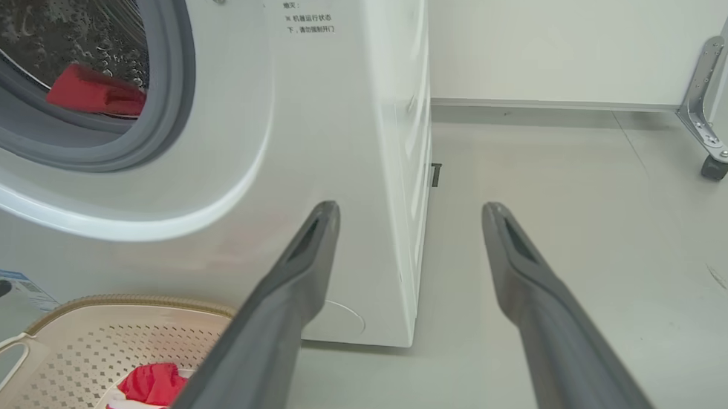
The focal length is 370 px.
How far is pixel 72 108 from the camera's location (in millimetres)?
378

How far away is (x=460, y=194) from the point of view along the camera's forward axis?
68.9cm

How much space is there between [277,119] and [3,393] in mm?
421

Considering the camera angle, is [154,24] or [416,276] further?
[416,276]

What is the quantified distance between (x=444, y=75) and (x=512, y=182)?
28.1 centimetres

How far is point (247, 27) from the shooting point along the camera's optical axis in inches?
8.82

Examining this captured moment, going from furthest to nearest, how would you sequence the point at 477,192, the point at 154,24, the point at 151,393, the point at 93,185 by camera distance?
the point at 477,192 > the point at 151,393 > the point at 93,185 > the point at 154,24

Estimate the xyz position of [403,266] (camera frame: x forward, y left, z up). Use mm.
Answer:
(362, -38, -60)

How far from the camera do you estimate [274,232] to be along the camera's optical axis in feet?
1.107

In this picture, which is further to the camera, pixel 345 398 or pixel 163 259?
pixel 345 398

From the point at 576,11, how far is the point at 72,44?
814mm

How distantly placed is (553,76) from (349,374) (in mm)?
682

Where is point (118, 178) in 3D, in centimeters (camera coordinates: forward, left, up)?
(35.3, 22.7, 2.5)

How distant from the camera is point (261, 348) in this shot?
6.6cm

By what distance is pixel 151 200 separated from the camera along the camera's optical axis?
0.364 m

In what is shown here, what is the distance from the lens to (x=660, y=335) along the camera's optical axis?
0.455 metres

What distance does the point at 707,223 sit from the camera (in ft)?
1.861

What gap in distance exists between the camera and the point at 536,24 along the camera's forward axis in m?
0.657

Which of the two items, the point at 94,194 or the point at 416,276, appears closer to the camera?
the point at 94,194

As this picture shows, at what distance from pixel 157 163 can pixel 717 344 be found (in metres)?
0.674

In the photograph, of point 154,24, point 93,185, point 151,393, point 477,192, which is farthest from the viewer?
point 477,192

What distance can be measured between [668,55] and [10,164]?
3.295ft

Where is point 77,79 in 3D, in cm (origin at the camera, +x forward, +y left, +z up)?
(37.6, 28.9, 12.6)
